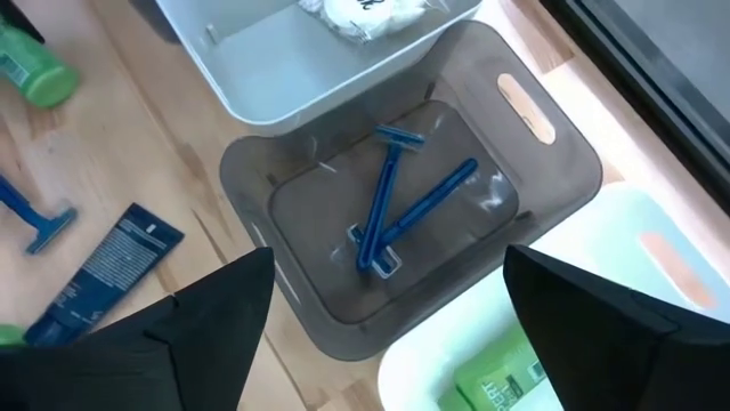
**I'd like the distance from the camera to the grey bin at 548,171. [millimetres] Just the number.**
257

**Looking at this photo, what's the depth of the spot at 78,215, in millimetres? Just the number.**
271

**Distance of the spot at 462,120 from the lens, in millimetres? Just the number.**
306

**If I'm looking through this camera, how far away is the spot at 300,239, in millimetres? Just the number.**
275

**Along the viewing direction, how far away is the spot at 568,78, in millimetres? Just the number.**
327

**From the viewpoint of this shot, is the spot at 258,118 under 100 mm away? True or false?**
False

